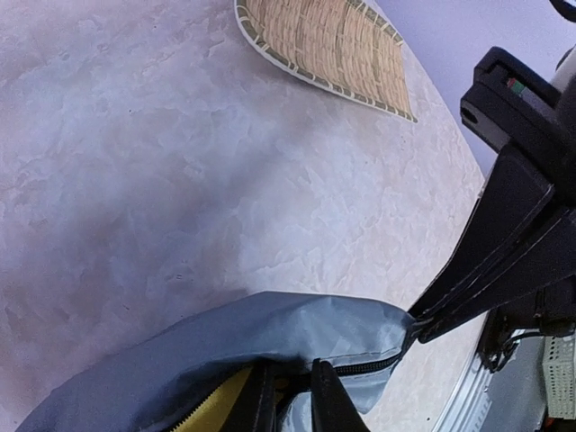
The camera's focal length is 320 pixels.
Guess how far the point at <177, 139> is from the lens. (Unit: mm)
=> It's about 196 millimeters away.
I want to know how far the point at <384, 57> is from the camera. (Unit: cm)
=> Maybe 31.4 centimeters.
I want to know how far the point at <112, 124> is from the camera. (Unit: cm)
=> It's 17.3 centimeters away.
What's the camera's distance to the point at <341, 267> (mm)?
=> I'd estimate 249 millimeters.
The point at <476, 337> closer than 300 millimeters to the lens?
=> No.
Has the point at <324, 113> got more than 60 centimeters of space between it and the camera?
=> No.
